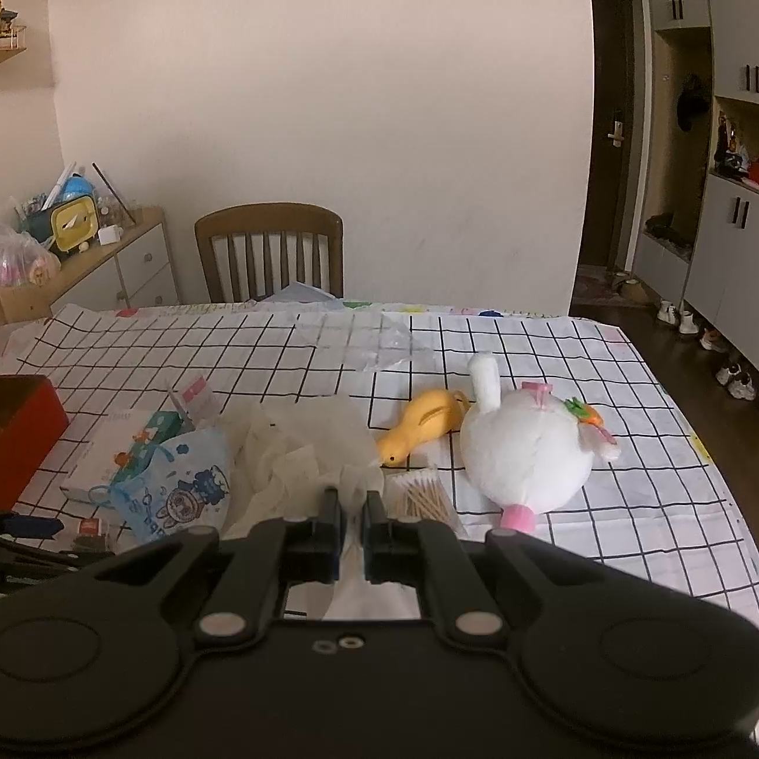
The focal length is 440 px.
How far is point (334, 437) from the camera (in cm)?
34.2
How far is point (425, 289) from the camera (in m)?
1.300
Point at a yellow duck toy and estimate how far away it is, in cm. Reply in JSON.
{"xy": [438, 412], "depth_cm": 37.9}
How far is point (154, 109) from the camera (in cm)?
96.8
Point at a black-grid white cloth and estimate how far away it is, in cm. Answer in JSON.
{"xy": [658, 515], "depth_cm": 29.5}
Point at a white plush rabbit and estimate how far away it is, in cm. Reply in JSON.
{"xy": [529, 446], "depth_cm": 28.1}
